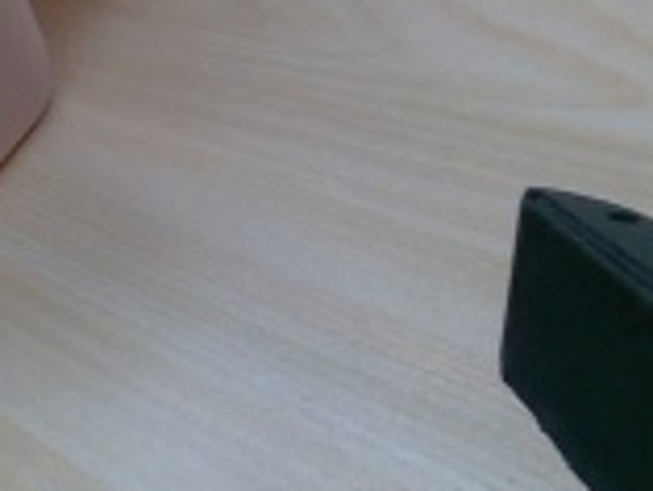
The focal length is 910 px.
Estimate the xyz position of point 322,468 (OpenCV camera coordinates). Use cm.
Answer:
(-0.2, 4.1, 17.3)

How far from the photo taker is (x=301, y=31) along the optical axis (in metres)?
0.234

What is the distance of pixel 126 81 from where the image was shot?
0.232 metres

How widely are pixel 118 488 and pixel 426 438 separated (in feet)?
0.191

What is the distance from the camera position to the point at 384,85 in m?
0.222

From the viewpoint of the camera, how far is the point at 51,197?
0.213m

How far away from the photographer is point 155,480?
17.3cm

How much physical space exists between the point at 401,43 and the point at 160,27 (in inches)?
2.55

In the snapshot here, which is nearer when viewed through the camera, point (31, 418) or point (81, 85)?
point (31, 418)

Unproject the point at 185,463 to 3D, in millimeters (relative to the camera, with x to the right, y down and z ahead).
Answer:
(-27, 42, 175)

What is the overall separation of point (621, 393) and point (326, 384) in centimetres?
9.7

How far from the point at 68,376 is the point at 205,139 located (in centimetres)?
6.7

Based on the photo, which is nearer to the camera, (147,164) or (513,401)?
(513,401)

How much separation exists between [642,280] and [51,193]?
0.158 meters

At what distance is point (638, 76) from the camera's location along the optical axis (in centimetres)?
21.6

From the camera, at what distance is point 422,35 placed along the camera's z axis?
0.229 meters

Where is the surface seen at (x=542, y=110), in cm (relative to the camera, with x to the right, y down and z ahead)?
(4.6, -3.0, 21.4)

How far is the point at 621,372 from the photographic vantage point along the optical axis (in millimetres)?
90

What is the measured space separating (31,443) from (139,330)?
32 millimetres

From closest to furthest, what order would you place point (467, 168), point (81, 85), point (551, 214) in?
point (551, 214), point (467, 168), point (81, 85)

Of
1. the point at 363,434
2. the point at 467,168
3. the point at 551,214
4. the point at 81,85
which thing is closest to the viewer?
the point at 551,214

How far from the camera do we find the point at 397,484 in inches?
6.72

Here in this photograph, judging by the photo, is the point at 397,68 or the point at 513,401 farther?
the point at 397,68
